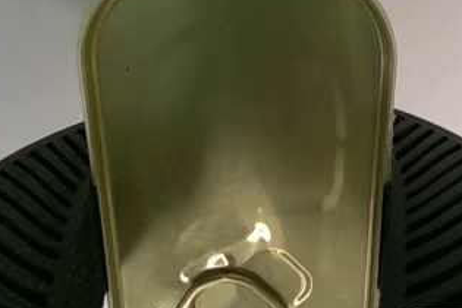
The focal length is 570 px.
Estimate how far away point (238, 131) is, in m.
0.105
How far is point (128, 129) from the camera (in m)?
0.103
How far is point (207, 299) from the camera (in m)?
0.114
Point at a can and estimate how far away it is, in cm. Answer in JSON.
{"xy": [238, 74], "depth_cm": 10.2}
